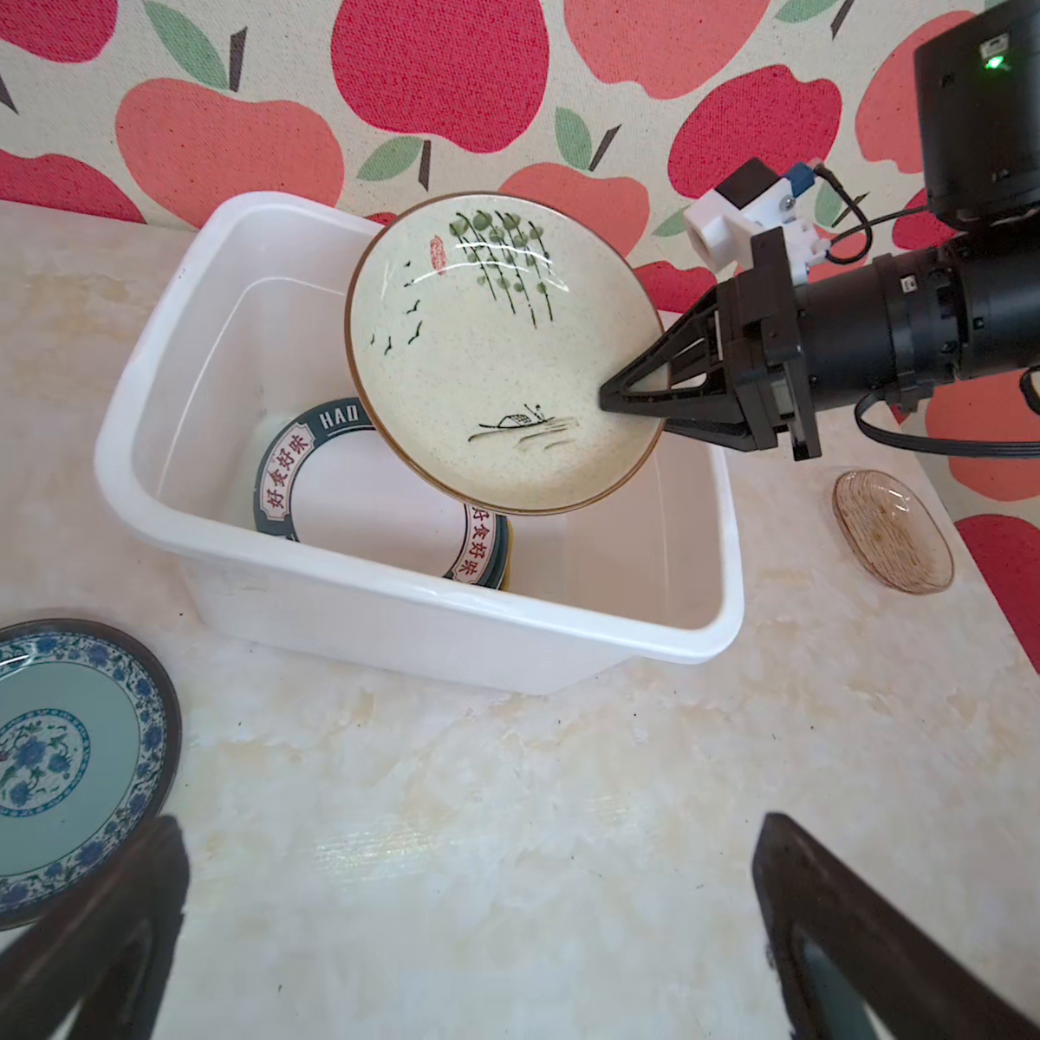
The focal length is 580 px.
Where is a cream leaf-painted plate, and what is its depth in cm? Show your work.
Position in the image: (497, 312)
Endpoints: (503, 196), (503, 511)
Apparent size = 511 - 196 = 315 px
Real size ≈ 17.0 cm
Depth = focal length × real size / apparent size = 580 × 17.0 / 315 = 31.3 cm
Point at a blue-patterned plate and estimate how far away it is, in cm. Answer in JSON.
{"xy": [18, 763], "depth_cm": 33.2}
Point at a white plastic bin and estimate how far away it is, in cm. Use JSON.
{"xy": [659, 529], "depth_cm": 39.6}
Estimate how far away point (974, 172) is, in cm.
21.6
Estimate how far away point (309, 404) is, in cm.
48.0
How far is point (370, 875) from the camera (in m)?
0.360
